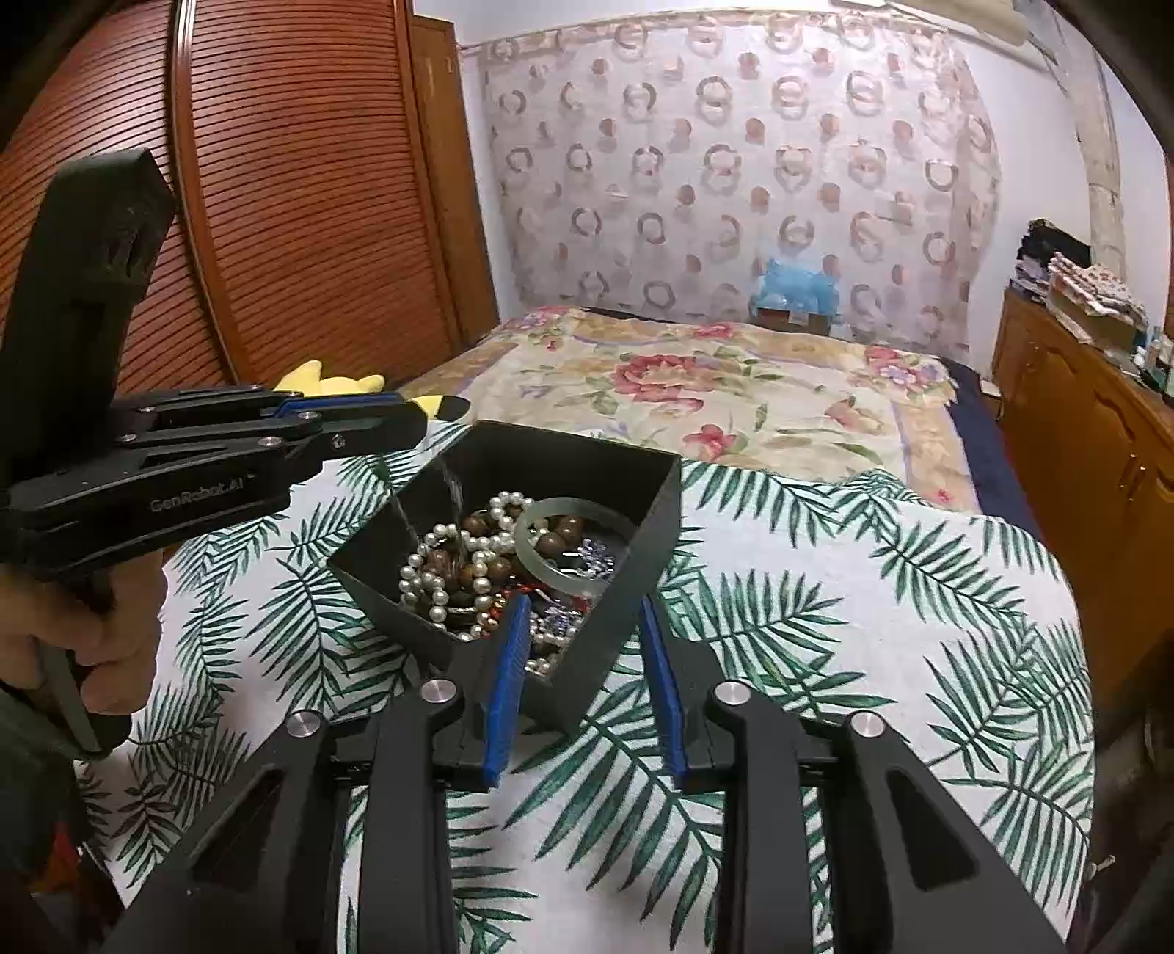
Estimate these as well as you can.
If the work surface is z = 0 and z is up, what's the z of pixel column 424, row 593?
0.02 m

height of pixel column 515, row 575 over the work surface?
0.02 m

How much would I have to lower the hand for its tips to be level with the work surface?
0.07 m

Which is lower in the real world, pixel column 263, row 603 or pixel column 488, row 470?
pixel column 263, row 603

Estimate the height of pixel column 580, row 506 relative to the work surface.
0.02 m

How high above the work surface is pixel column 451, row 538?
0.02 m

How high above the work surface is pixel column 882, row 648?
0.00 m

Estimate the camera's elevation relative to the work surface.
0.18 m

